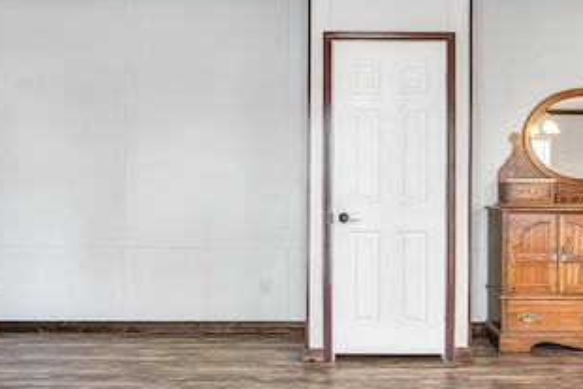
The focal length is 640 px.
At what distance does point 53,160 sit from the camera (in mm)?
5332

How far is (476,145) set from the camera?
4.87m

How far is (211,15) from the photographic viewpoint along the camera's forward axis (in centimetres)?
516

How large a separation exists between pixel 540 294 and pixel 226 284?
7.81ft

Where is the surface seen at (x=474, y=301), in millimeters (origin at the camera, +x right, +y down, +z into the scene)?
(1418, 828, 4836)

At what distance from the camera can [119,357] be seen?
454 centimetres

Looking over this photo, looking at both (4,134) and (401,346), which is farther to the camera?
(4,134)

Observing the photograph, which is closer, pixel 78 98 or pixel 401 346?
pixel 401 346

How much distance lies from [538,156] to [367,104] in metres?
1.55

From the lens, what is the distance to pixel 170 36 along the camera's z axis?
520 centimetres

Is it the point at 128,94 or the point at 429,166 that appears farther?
the point at 128,94

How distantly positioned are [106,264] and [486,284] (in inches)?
117

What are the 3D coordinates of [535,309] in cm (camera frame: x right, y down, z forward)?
(168, 79, 427)

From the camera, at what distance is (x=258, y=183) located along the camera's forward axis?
5126 millimetres

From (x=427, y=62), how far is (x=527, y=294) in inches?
67.9

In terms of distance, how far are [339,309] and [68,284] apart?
2.28 meters

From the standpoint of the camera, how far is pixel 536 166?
4.79 meters

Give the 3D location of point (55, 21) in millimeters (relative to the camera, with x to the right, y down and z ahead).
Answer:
(-1827, -1367, 5324)

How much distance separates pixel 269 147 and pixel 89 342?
1.95 metres

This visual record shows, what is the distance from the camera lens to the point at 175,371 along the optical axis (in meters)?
4.18

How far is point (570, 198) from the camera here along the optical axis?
4648 mm
